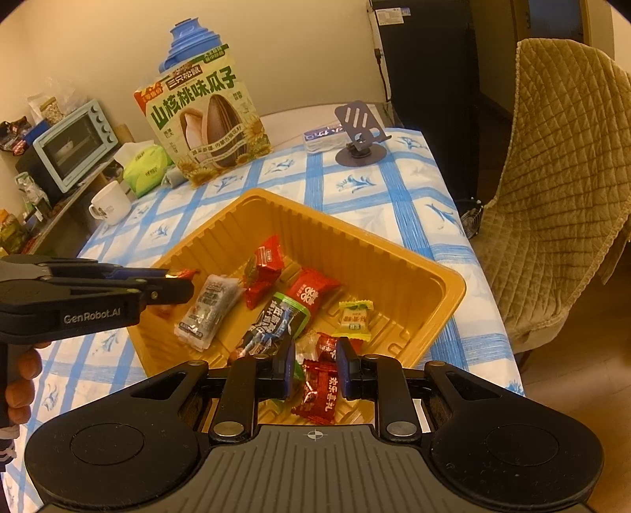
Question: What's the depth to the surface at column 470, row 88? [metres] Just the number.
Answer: 0.666

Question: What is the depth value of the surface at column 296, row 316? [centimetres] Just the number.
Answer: 26.1

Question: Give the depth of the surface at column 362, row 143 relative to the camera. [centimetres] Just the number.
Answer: 41.4

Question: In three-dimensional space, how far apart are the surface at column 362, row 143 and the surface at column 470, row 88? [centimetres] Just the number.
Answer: 58.6

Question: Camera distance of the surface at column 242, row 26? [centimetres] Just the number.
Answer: 80.7

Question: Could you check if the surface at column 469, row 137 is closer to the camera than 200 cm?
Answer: Yes

